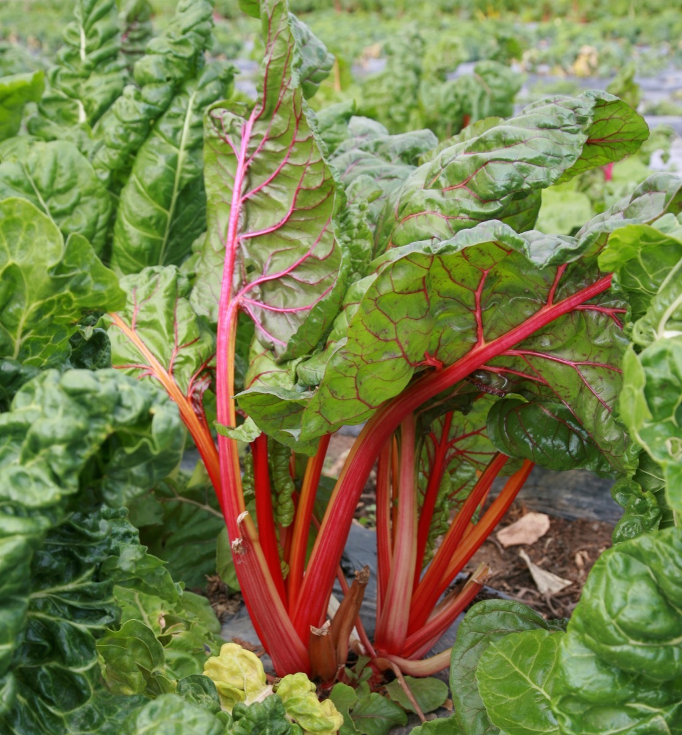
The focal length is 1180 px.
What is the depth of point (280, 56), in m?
0.89
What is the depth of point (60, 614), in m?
0.74
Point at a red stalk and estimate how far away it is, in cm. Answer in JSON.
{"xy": [228, 462], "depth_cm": 91.9}
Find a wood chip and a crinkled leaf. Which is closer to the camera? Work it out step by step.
Wood chip: pixel (524, 530), depth ≈ 125.7 cm
Crinkled leaf: pixel (467, 311), depth ≈ 84.8 cm
Depths: 84.8 < 125.7
Answer: crinkled leaf
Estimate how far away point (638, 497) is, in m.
0.81
